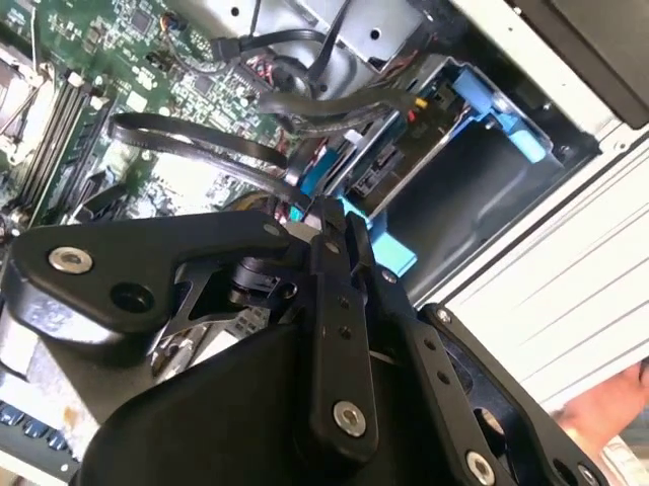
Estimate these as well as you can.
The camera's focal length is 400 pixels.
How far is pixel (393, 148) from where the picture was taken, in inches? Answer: 7.0 in.
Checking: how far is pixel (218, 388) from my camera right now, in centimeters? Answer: Approximately 6.7 cm.
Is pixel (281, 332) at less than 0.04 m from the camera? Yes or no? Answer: no
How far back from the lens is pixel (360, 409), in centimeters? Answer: 6.7 cm, roughly.
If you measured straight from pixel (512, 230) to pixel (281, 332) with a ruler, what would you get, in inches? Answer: 5.0 in or so.
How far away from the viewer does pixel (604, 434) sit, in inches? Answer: I'd say 21.8 in.
